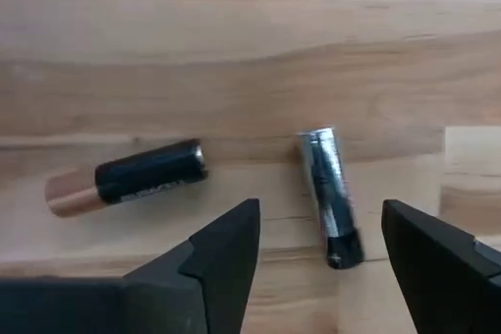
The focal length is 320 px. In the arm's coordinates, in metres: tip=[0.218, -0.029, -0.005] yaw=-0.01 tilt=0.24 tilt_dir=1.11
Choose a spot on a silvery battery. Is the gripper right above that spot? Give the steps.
Silvery battery: pixel (331, 194)
Going straight down, the gripper lands at: (326, 215)
Gap right in the image ≈ 0.002 m
Gap up in the image ≈ 0.008 m
Image right, in the arm's axes = (cos(yaw), sin(yaw)) = (cos(-0.01), sin(-0.01)) = (1.000, -0.010)
Image up, in the arm's axes = (-sin(yaw), cos(yaw)) = (0.010, 1.000)
Move = gap right × image right + gap up × image up = 0.002 × (1.000, -0.010) + 0.008 × (0.010, 1.000) = (0.002, 0.008) m
Target = tip + move = (0.218, -0.029) + (0.002, 0.008) = (0.220, -0.021) m
Length of the move = √(0.002² + 0.008²) = 0.008 m
Lined up (within 0.02 m)? 0.008 < 0.02, so yes
